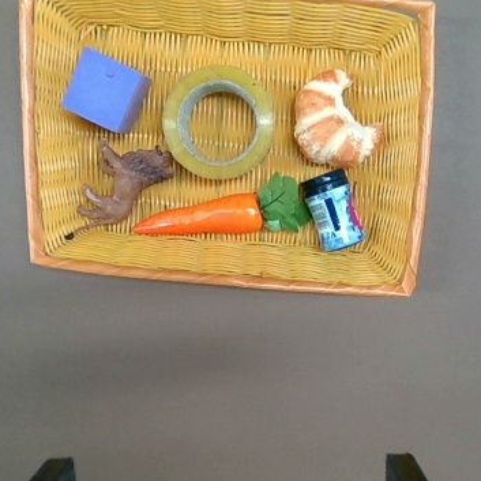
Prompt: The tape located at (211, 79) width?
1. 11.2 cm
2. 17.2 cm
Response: 1

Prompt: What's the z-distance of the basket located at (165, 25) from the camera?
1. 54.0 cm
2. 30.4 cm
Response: 1

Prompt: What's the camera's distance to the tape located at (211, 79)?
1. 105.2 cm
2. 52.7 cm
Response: 2

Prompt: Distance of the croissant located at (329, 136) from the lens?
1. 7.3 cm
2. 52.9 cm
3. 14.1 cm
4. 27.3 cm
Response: 2

